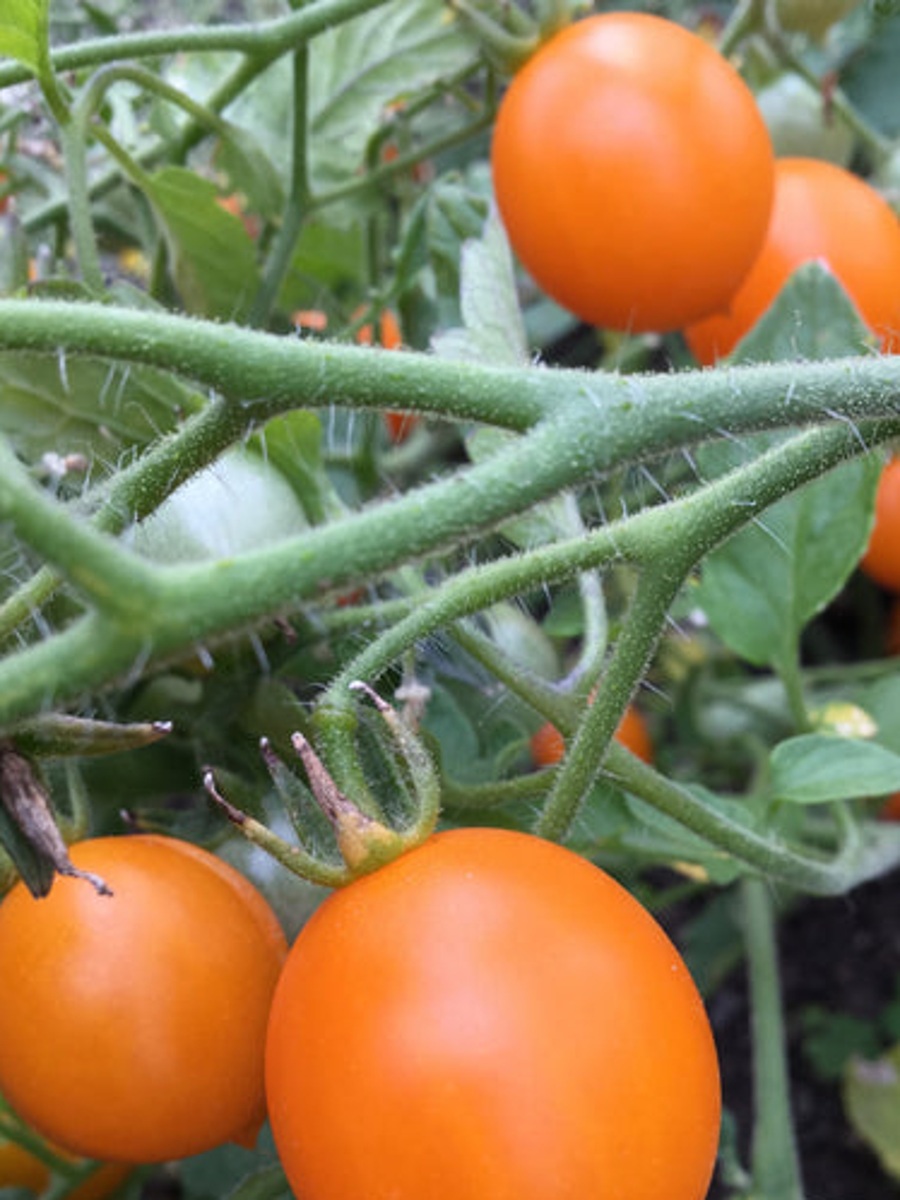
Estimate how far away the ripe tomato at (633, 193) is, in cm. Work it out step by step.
Opposite edges: (631, 12), (631, 334)
Physical span ≈ 3.1 cm
Apparent span = 334 − 12 = 322 px
Focal length ≈ 1340 px
Depth = focal length × physical span ÷ apparent span = 1340 × 3.1 ÷ 322 = 12.9 cm
